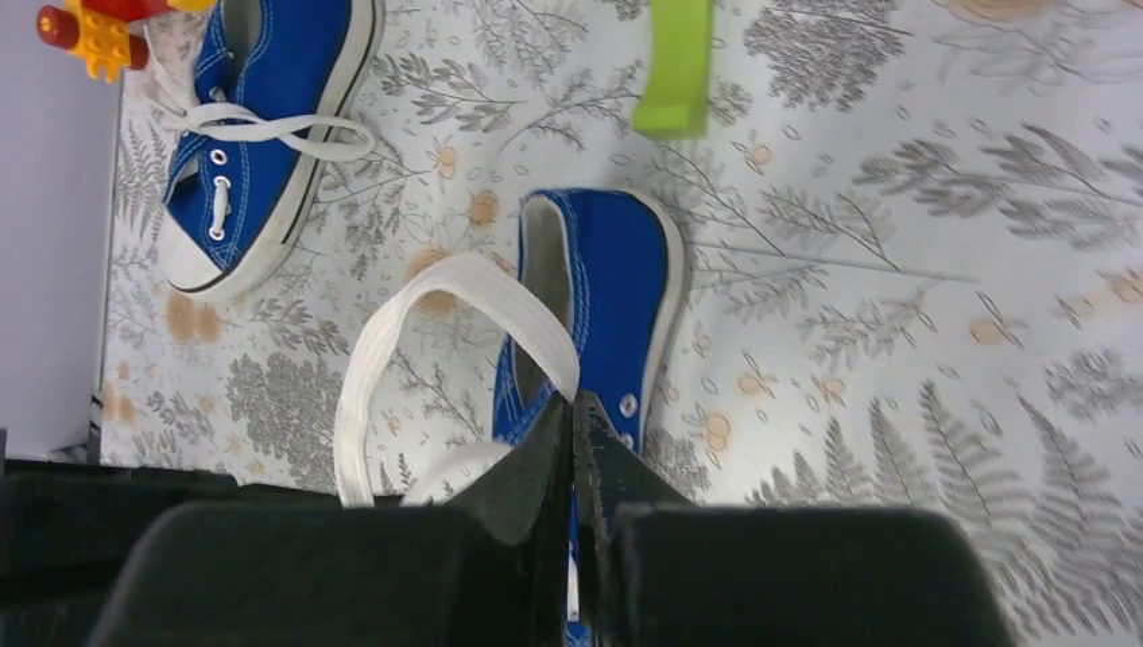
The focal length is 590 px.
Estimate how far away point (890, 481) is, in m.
0.229
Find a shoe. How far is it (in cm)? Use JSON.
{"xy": [287, 53], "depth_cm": 32.3}
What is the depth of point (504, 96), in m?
0.301
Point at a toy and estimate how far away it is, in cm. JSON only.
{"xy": [673, 104], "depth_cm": 23.5}
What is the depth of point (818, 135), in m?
0.231
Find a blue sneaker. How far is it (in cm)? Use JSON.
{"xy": [601, 241], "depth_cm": 21.6}
